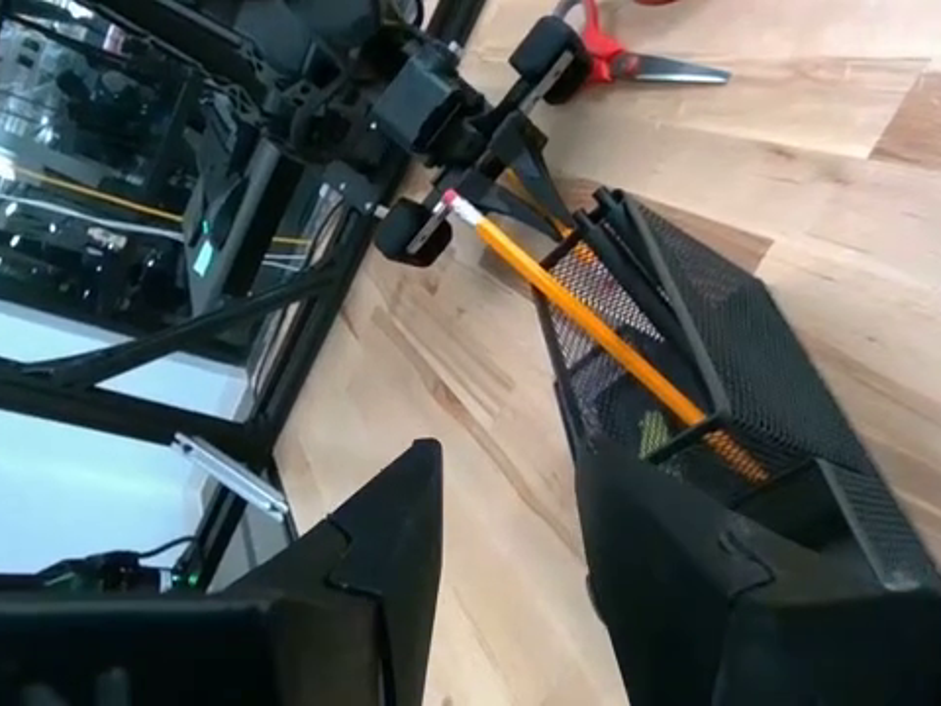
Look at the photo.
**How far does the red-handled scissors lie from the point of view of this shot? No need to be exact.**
around 42 cm

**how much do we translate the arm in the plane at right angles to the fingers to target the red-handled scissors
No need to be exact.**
10 cm to the right, 9 cm up

